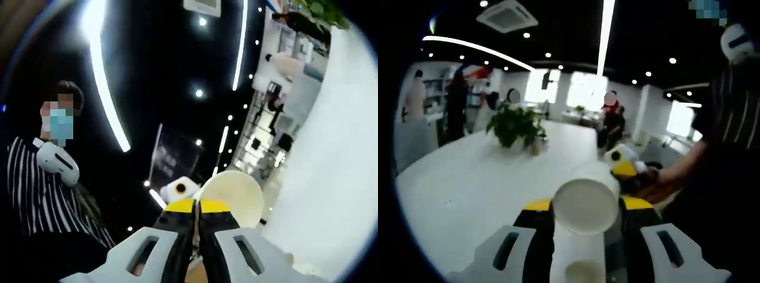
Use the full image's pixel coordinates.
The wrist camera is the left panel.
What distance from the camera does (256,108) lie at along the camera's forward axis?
505.8 cm

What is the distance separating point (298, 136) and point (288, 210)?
2.623 ft

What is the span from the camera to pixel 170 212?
82 mm

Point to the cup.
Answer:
[233,197]

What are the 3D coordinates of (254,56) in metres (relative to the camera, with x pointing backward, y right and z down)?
(-3.650, 2.316, -3.453)

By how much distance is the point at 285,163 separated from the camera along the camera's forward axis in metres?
3.483

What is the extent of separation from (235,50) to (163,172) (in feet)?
13.014

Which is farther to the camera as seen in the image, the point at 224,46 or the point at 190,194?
the point at 224,46

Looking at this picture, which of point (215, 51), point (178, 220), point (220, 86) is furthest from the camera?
point (220, 86)

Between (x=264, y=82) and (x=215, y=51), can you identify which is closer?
(x=215, y=51)

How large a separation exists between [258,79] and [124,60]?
15.695 ft

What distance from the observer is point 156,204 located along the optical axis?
3.671 m

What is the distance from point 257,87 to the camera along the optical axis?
173.16 inches

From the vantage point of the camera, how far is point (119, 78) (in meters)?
1.600

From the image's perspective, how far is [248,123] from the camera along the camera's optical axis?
551.0 centimetres

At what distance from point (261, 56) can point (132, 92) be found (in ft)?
15.480

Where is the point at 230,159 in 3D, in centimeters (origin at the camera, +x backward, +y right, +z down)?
(-635.7, 183.8, 86.5)

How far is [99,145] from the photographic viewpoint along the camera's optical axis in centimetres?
178.6
